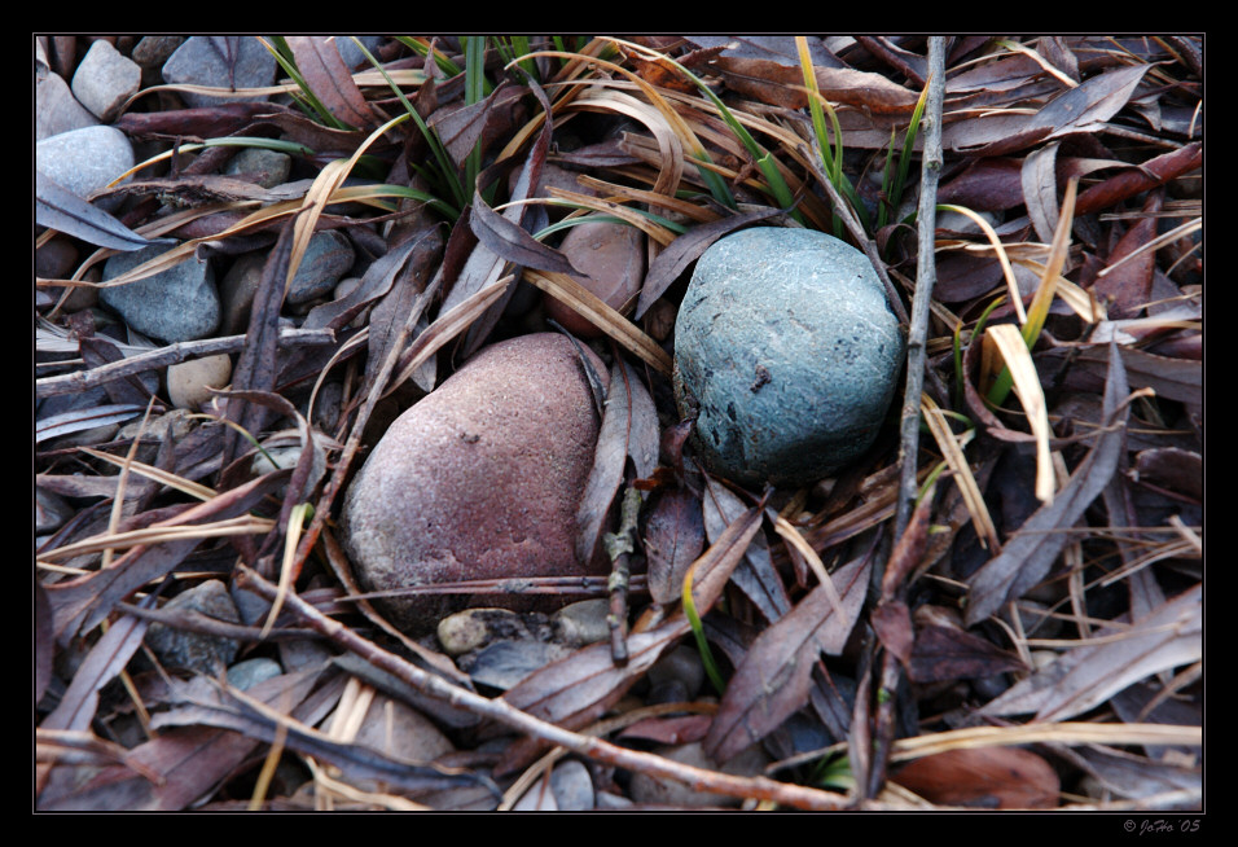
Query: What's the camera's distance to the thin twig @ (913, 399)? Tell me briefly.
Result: Looks like 24.4 centimeters.
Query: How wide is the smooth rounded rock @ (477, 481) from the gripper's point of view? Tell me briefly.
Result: About 7.2 centimeters.
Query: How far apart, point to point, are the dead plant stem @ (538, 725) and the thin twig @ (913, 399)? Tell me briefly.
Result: 13.2 centimeters or so.
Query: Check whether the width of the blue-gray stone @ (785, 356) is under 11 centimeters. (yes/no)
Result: yes
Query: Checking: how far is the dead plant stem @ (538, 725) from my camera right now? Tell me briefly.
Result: It's 21.7 centimeters away.
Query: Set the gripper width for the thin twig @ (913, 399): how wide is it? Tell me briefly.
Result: Somewhere near 0.4 centimeters.
